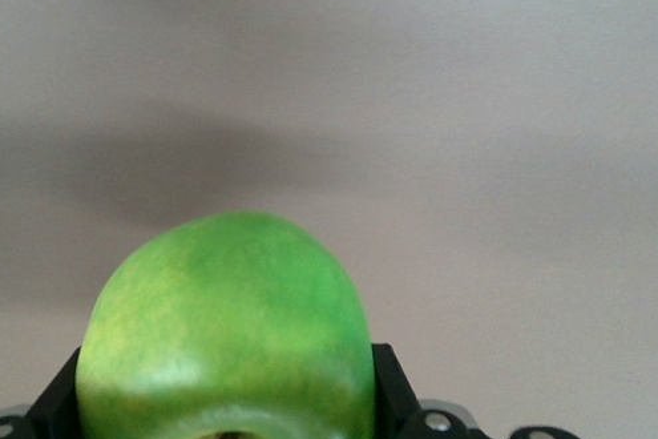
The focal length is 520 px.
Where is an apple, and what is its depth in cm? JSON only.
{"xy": [226, 375], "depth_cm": 11.1}
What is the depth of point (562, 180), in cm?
30.1
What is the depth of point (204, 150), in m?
0.31
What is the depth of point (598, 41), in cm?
26.7
